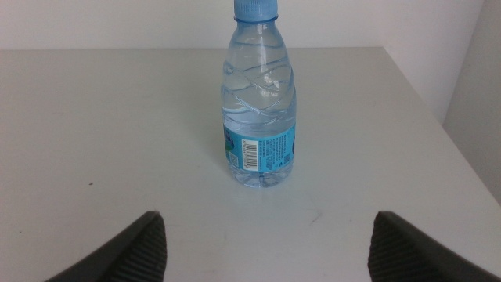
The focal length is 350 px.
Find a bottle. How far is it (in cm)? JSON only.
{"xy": [258, 89], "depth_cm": 26.9}
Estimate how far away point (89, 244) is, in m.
0.28
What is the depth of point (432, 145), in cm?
38.1
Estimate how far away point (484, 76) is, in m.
0.57
